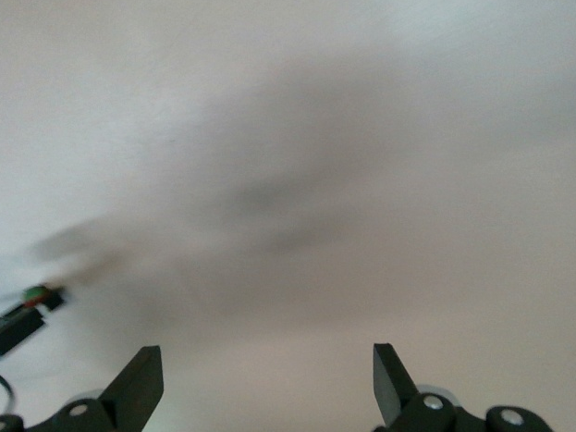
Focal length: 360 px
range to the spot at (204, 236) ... 41 cm.
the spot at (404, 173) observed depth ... 32 cm.
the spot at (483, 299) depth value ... 36 cm.
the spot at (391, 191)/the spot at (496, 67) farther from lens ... The spot at (391, 191).
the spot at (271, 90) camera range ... 32 cm.
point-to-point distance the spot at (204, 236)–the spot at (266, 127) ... 15 cm.
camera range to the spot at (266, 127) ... 33 cm.
